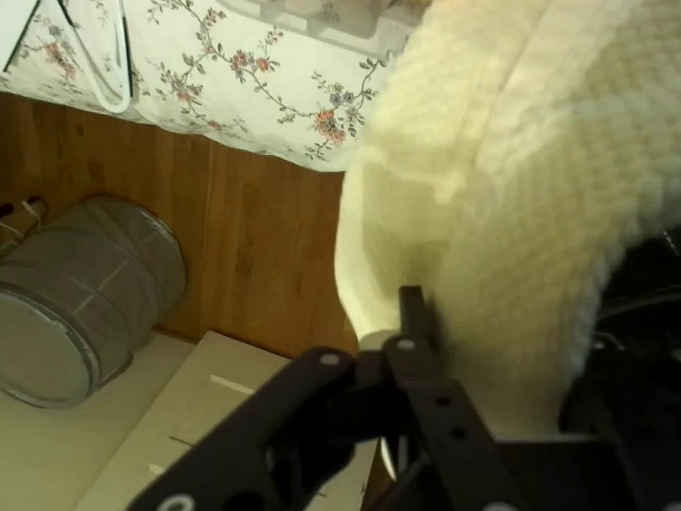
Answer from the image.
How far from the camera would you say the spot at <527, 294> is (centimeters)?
13.0cm.
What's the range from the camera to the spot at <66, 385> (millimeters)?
1473mm.
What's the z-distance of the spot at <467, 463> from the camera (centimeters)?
7.8cm.
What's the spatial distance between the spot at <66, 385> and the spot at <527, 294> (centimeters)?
159.6cm.
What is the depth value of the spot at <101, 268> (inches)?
57.8in.
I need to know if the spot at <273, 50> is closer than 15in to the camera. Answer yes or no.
No.
